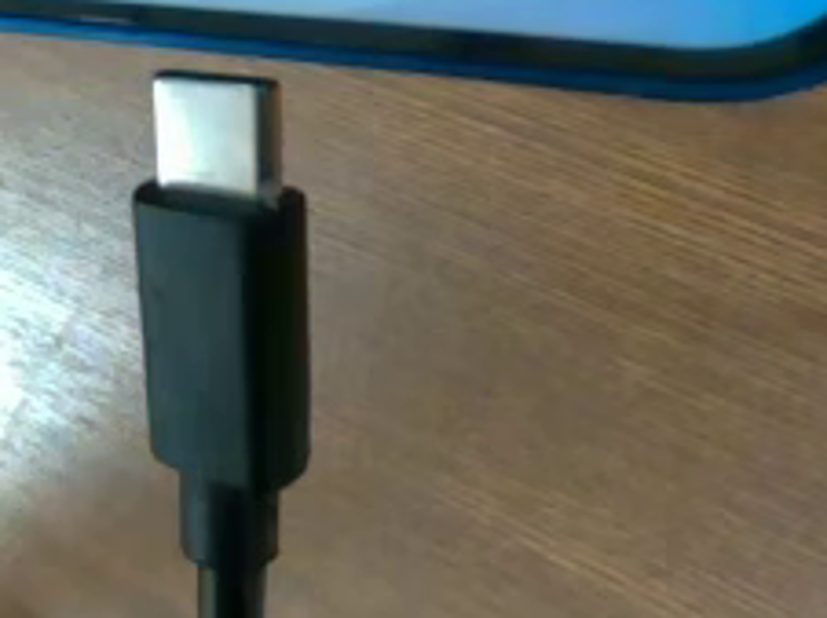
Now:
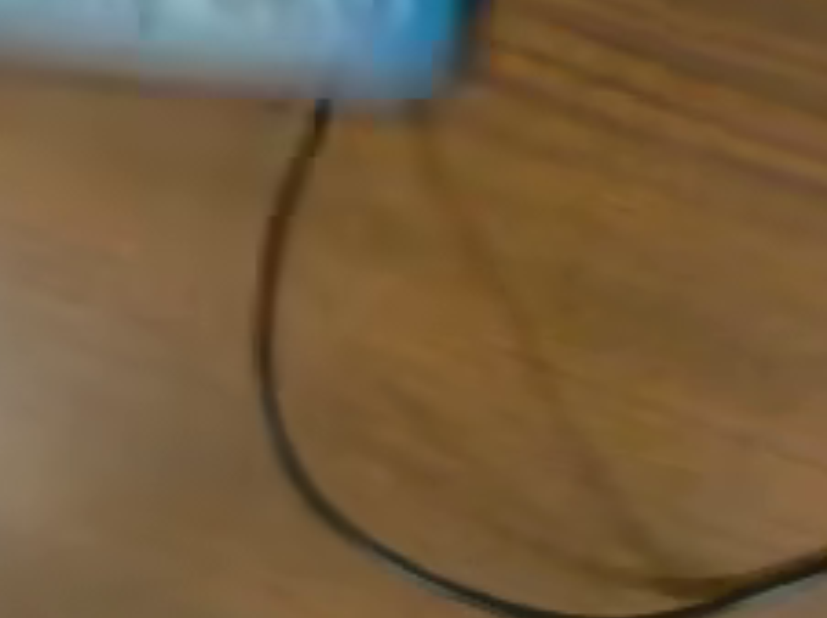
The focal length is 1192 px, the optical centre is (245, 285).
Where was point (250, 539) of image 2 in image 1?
[482, 437]
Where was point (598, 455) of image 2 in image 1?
out of view
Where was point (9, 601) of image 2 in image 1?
hidden
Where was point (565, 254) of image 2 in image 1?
out of view
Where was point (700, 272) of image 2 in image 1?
out of view
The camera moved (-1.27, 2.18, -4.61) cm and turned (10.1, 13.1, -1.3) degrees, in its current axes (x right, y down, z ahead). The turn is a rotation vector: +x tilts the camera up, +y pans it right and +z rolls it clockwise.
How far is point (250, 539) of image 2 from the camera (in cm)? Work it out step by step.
In image 1: (482, 437)
Lens distortion: small
Without the rotation = (482, 437) rotated by (-10.1, -13.1, 1.3) degrees = (204, 656)
Parallax in y = 656 − 539 = 117 px
Pixels from centre = 656 − 285 = 371 px
Depth = (focal length × move down − pixels from centre × move ahead) ÷ parallax = (1192 × 2.18 − 371 × (-4.61)) ÷ 117 = (2598.56 − (-1710.31)) ÷ 117 = 4308.87 ÷ 117 = 36.8 cm
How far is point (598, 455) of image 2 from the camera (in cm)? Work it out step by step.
In image 1: out of view, so can't triangulate
Depth by eye ≈ 33.5 cm
